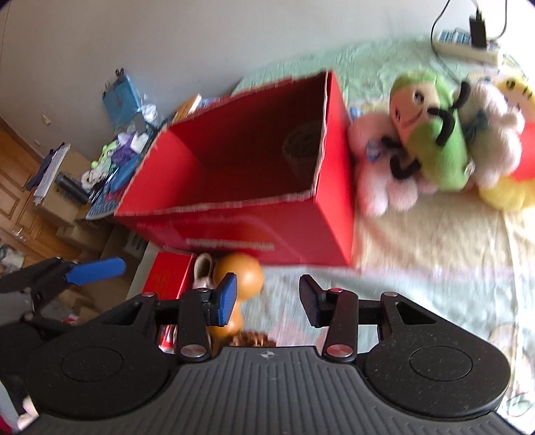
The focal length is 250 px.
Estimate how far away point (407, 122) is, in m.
0.196
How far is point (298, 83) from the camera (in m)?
0.274
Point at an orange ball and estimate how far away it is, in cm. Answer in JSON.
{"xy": [247, 269], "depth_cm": 25.6}
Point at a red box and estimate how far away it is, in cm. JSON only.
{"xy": [216, 183], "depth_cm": 42.2}
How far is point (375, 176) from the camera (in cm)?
23.5
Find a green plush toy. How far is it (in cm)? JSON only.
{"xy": [424, 116], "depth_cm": 17.5}
